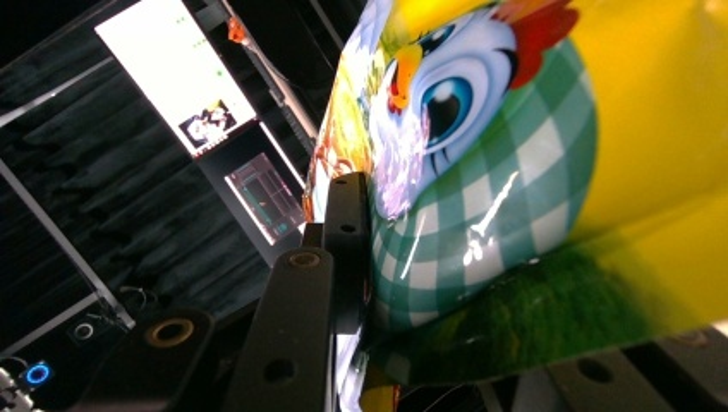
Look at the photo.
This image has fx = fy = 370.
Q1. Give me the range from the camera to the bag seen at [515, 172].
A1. I'd say 58 millimetres.

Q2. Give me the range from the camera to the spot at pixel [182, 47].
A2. I'd say 1630 millimetres.

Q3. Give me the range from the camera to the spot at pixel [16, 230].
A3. I'd say 1918 millimetres.

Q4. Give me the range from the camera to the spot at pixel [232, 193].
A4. I'd say 1752 millimetres.

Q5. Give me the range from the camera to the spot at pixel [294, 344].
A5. I'd say 58 millimetres.

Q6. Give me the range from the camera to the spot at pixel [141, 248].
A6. I'd say 2090 millimetres.

